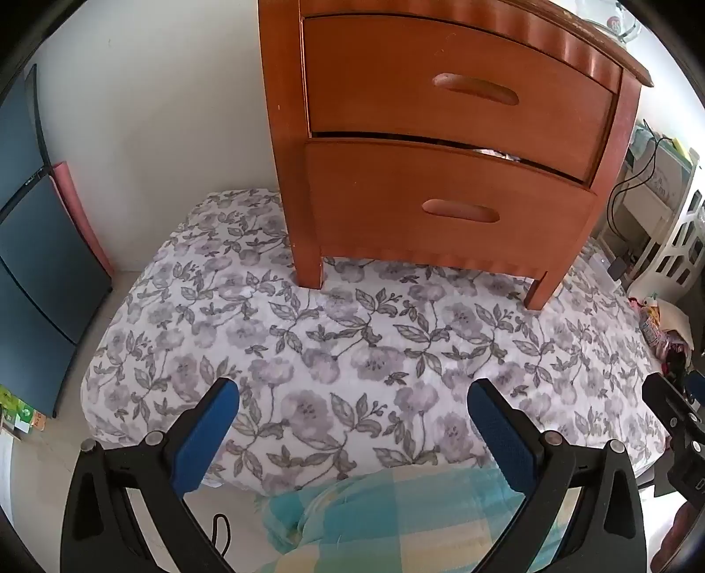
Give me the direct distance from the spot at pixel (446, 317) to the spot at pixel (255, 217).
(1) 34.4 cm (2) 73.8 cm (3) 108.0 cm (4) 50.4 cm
4
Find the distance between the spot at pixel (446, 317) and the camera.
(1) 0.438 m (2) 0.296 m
1
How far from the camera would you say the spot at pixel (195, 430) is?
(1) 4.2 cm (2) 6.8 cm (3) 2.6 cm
2
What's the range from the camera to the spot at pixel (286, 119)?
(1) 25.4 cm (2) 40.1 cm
1
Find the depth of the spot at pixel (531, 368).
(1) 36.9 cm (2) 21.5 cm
1
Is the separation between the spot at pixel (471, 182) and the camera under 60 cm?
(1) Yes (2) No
1
